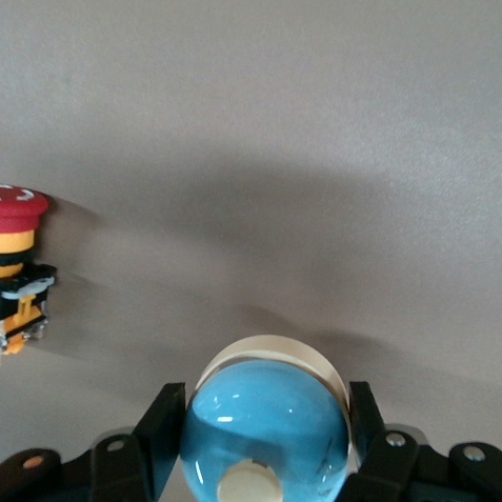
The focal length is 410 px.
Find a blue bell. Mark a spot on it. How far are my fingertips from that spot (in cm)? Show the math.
Where the fingertips would meet: at (265, 399), depth: about 16.4 cm
Blue bell: at (266, 422), depth: about 12.6 cm
Ahead = object depth - fingertip depth = 12.6 - 16.4 = -3.8 cm
Right of the fingertips: about 0.3 cm
Down from the fingertips: about -0.7 cm
Straight-line distance = sqrt(ahead^2 + right^2 + down^2) = sqrt((-3.8)^2 + 0.3^2 + (-0.7)^2) = 3.9 cm
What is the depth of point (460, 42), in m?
0.164
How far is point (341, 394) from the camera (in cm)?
14.6
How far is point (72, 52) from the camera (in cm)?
18.2
